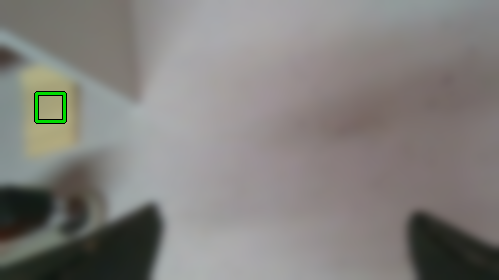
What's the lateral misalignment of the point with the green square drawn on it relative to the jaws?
left: 7.5 inches
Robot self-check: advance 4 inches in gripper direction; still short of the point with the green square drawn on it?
yes
